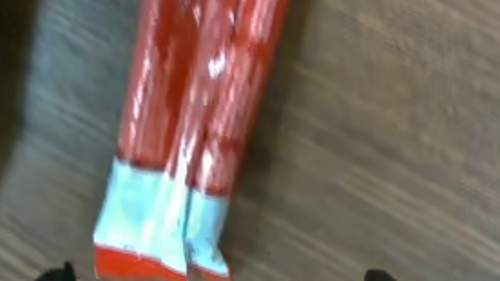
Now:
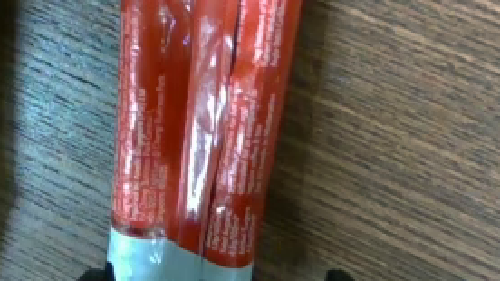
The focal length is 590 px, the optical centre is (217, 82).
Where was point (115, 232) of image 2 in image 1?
[117, 164]
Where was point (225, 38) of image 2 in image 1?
[228, 14]
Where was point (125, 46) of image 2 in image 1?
[144, 13]
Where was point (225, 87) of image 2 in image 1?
[224, 53]
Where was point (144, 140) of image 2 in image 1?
[152, 89]
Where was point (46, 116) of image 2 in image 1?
[60, 62]
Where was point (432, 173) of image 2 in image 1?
[376, 130]
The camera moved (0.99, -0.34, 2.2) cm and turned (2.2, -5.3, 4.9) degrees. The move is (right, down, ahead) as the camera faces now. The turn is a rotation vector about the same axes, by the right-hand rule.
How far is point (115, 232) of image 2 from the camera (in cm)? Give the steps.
In image 1: (117, 164)
Lens distortion: small
Corrected for the turn = (117, 164) rotated by (-2.2, 5.3, -4.9) degrees = (180, 192)
Shift in x = 180 − 115 = 65 px
Pixels from centre = 180 − 217 = -37 px
Depth = (focal length × move right − pixels from centre × move ahead) / shift = (590 × 0.99 − (-37) × 2.2) / 65 = (584.1 − (-81.4)) / 65 = 665.5 / 65 = 10.2 cm
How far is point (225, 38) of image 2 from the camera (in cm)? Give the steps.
In image 1: (228, 14)
Lens distortion: small
Corrected for the turn = (228, 14) rotated by (-2.2, 5.3, -4.9) degrees = (278, 34)
Shift in x = 278 − 225 = 53 px
Pixels from centre = 278 − 217 = 61 px
Depth = (focal length × move right − pixels from centre × move ahead) / shift = (590 × 0.99 − 61 × 2.2) / 53 = (584.1 − 134.2) / 53 = 449.9 / 53 = 8.5 cm
